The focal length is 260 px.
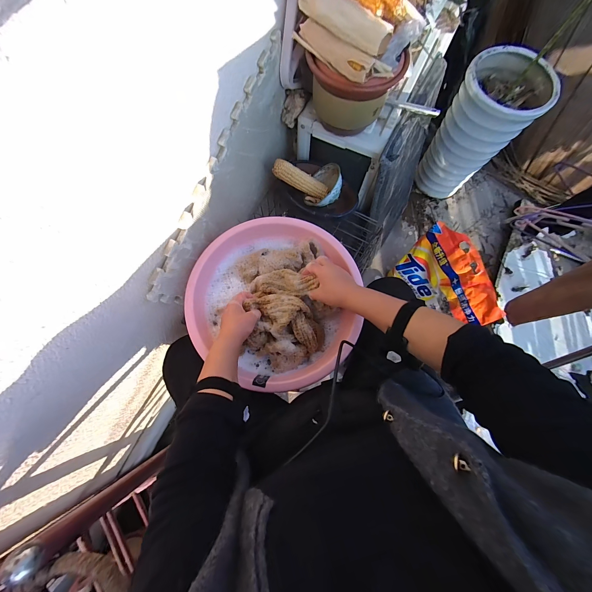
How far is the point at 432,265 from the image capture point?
853 mm

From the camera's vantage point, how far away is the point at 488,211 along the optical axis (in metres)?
1.225

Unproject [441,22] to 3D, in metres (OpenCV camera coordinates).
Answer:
(0.398, -0.749, 0.719)

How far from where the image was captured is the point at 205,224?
1.853 ft

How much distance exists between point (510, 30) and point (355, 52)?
1087mm

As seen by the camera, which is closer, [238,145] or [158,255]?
[158,255]

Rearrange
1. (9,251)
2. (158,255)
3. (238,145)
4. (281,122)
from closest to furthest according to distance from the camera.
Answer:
(9,251)
(158,255)
(238,145)
(281,122)

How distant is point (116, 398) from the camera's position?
57.9cm

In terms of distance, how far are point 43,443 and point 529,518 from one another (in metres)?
0.640

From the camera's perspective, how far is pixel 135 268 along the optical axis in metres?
0.453

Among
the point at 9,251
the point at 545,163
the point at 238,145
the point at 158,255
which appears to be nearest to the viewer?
the point at 9,251

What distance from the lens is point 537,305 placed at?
0.725 m

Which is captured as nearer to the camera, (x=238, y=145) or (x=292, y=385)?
(x=292, y=385)

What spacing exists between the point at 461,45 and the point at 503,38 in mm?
143

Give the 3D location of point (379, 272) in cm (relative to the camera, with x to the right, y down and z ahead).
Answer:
(35.8, -10.0, 113.0)

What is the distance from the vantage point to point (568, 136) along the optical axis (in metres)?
1.020

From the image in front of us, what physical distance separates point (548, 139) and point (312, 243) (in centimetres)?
122.1

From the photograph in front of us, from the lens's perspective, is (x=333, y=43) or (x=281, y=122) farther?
(x=281, y=122)

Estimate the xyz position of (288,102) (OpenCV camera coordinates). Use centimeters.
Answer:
(-1.8, -47.6, 64.5)

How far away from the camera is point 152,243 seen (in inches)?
18.51

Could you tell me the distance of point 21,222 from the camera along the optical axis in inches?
10.71

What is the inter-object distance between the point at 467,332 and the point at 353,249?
691mm

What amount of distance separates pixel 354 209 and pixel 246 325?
45.1 centimetres
